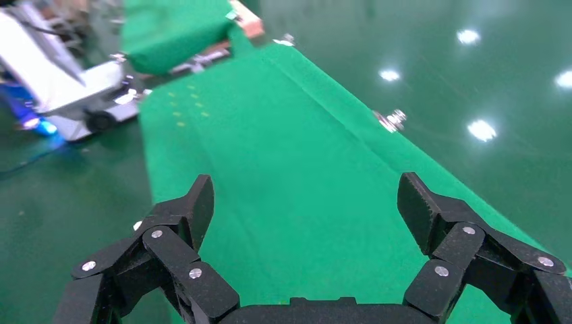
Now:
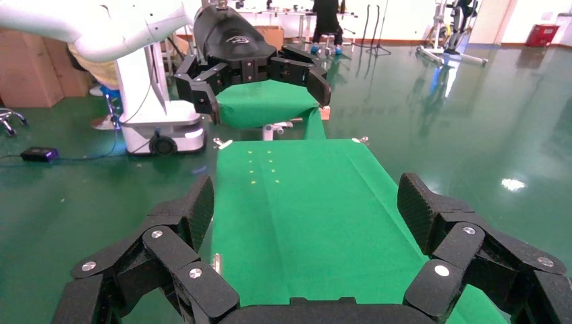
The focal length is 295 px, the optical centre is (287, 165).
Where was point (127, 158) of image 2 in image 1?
[71, 147]
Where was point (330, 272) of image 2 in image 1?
[273, 183]
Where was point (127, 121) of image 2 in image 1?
[46, 109]
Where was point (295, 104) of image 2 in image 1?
[210, 26]
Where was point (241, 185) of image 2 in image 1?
[169, 132]
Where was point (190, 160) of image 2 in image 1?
[135, 126]
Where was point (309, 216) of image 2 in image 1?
[244, 137]
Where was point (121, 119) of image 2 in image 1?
[38, 109]
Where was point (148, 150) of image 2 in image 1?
[87, 132]
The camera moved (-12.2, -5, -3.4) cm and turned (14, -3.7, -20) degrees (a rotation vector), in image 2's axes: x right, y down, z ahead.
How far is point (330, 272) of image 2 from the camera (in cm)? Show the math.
In image 1: (273, 183)
Lens distortion: small
Without the rotation = (273, 183) rotated by (-14, 3.7, 20) degrees = (273, 253)
Shift in x = 273 - 330 = -57 px
Pixels from centre = 273 - 287 = -14 px
Depth = (focal length * move right - pixels from centre * move ahead) / shift = (295 * (-12.2) - (-14) * (-3.4)) / (-57) = (-3599 - 47.6) / (-57) = -3646.6 / (-57) = 64.0 cm
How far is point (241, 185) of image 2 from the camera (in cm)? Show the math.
In image 1: (169, 132)
Lens distortion: small
Without the rotation = (169, 132) rotated by (-14, 3.7, 20) degrees = (197, 169)
Shift in x = 197 - 241 = -44 px
Pixels from centre = 197 - 287 = -90 px
Depth = (focal length * move right - pixels from centre * move ahead) / shift = (295 * (-12.2) - (-90) * (-3.4)) / (-44) = (-3599 - 306) / (-44) = -3905 / (-44) = 88.8 cm
